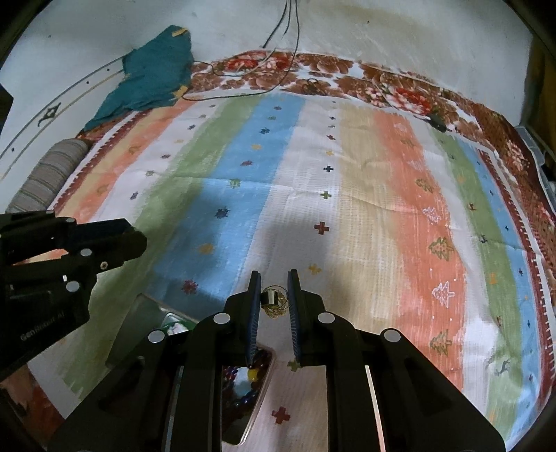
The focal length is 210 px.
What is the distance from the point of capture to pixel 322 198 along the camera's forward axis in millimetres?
302

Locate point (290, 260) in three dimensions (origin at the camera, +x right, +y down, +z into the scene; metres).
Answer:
(0.015, 0.040, 0.250)

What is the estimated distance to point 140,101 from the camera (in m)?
0.571

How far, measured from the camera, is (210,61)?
0.718m

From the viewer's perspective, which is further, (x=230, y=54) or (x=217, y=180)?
(x=230, y=54)

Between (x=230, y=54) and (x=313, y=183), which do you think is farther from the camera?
(x=230, y=54)

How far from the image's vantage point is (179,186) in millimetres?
333

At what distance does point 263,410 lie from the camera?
14.9cm

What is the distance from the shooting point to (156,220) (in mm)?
290

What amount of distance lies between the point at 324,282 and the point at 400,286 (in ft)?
0.322

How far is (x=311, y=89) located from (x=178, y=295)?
2.157 feet

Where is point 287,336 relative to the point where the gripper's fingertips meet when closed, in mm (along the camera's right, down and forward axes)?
(9, 76, 71)

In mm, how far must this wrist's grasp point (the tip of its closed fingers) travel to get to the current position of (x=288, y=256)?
125

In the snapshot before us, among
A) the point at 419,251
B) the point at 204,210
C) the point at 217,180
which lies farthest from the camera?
the point at 217,180

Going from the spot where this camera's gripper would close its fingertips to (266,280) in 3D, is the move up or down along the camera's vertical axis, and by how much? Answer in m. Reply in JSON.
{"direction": "down", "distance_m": 0.023}

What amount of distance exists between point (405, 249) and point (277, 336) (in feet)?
0.642

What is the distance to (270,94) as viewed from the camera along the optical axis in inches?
21.38

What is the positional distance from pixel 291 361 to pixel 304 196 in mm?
216

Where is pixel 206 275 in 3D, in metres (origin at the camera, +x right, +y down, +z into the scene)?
(-0.086, 0.058, 0.245)

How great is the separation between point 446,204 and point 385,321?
0.253m

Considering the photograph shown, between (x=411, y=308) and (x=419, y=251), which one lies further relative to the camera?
(x=419, y=251)

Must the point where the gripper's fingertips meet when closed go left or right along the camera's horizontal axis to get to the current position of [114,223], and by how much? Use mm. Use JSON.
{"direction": "left", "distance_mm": 111}

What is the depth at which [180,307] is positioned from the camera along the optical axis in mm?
220

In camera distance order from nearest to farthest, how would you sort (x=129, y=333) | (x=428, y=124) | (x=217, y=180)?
(x=129, y=333) → (x=217, y=180) → (x=428, y=124)

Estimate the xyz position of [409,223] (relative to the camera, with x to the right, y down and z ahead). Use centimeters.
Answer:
(19.4, -0.6, 27.2)

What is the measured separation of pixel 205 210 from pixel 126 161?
11.60 inches

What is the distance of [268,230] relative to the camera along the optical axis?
276mm
